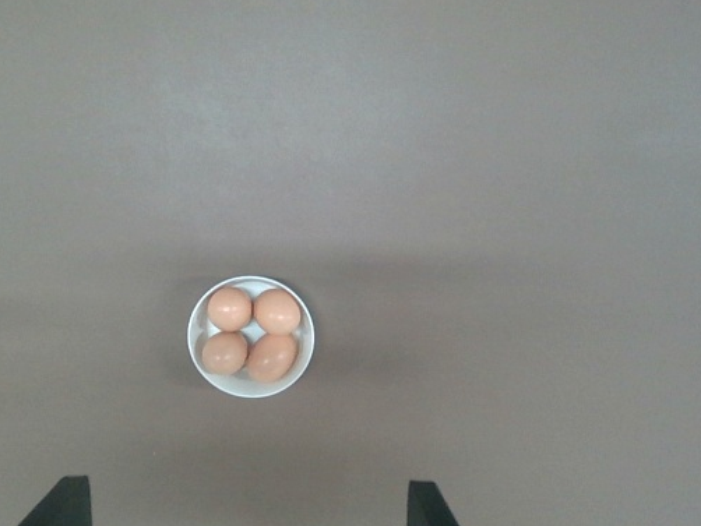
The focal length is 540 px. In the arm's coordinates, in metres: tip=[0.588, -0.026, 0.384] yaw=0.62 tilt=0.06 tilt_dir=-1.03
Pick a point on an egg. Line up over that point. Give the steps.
Egg: at (278, 316)
Spot straight below the gripper: (276, 297)
Offset right in the picture ≈ 0.003 m
Offset up in the picture ≈ -0.015 m
Picture right, in the arm's axes = (cos(yaw), sin(yaw)) = (cos(0.62), sin(0.62)) = (0.814, 0.581)
Picture up, in the arm's axes = (-sin(yaw), cos(yaw)) = (-0.581, 0.814)
Move = offset right · picture right + offset up · picture up = 0.003 · (0.814, 0.581) + (-0.015) · (-0.581, 0.814) = (0.011, -0.010) m
New position = tip + move = (0.588, -0.026) + (0.011, -0.010) = (0.599, -0.036) m
Length of the move = √(0.011² + (-0.010)²) = 0.015 m
Lined up already (within 0.02 m)? 0.015 < 0.02, so yes
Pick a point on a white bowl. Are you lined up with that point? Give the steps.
White bowl: at (238, 385)
Spot straight below the gripper: (276, 297)
Offset right in the picture ≈ -0.038 m
Offset up in the picture ≈ -0.086 m
Picture right, in the arm's axes = (cos(yaw), sin(yaw)) = (cos(0.62), sin(0.62)) = (0.814, 0.581)
Picture up, in the arm's axes = (-sin(yaw), cos(yaw)) = (-0.581, 0.814)
Move = offset right · picture right + offset up · picture up = -0.038 · (0.814, 0.581) + (-0.086) · (-0.581, 0.814) = (0.019, -0.092) m
New position = tip + move = (0.588, -0.026) + (0.019, -0.092) = (0.607, -0.118) m
Length of the move = √(0.019² + (-0.092)²) = 0.094 m
Lined up (within 0.02 m)? 0.094 ≥ 0.02, so no
